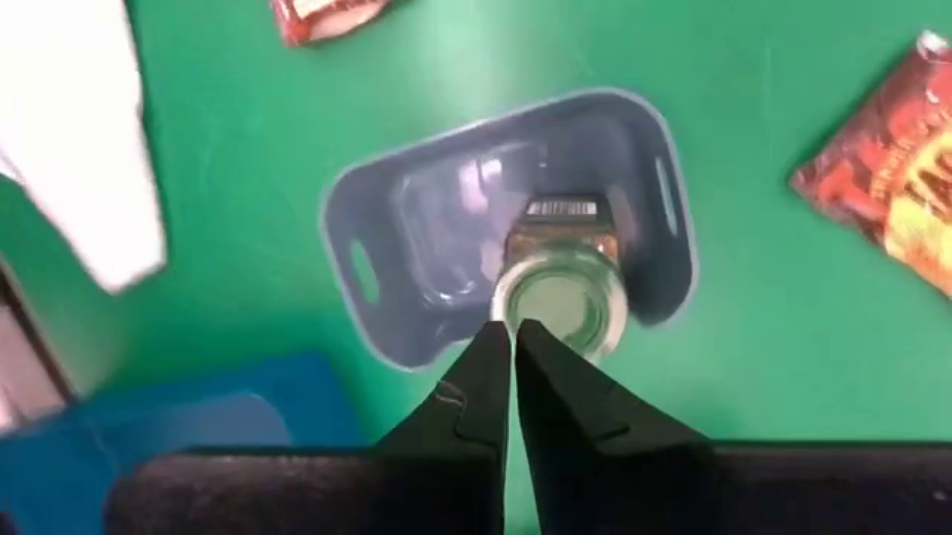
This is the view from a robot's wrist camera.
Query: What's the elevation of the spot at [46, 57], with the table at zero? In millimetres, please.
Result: 21
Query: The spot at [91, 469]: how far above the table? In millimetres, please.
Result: 20
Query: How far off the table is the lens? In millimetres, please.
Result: 260
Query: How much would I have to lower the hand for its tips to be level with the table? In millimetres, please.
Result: 162
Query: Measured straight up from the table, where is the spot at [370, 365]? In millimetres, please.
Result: 0
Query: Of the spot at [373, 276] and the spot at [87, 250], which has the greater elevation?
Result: spot at [373, 276]
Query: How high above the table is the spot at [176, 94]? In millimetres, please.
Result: 0
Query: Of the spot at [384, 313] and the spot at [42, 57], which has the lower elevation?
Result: spot at [42, 57]
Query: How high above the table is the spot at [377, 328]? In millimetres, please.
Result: 56
